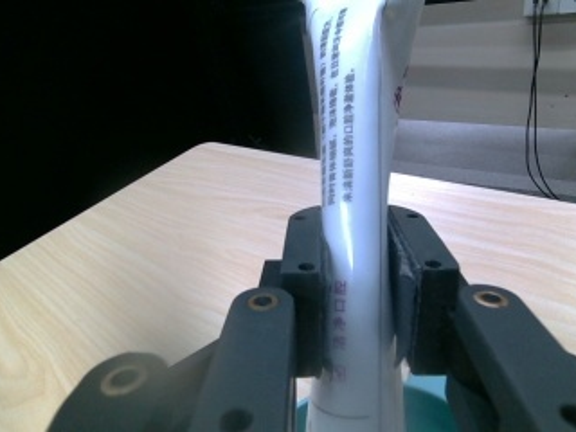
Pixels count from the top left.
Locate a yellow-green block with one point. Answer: This photo doesn't show any yellow-green block.
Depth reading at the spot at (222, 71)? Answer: The depth is 125.9 centimetres.
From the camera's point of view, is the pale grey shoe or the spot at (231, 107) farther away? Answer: I can't spot any pale grey shoe.
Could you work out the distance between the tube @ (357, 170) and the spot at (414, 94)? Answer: Looks like 143.9 centimetres.
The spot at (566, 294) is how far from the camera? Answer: Maybe 24.2 centimetres.
